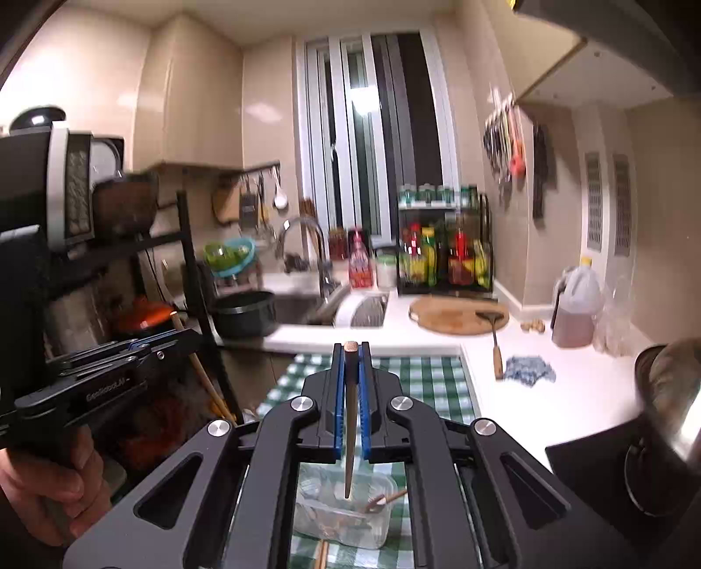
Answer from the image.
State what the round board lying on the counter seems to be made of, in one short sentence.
It seems to be made of wood.

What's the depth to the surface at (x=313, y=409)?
Roughly 76 mm

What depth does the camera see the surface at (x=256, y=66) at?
Roughly 1059 mm

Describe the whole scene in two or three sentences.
A gripper holds a slim stick upright in a home kitchen, with a hand holding another gripper at the left. Beyond it, a pale counter runs past a sink and a window, with bottles on a rack and utensils hanging on the walls. Shelves with cookware stand on the left, and a large pan sits on the right.

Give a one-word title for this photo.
Kitchen

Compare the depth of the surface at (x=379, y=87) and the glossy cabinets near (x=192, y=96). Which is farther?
The surface at (x=379, y=87)

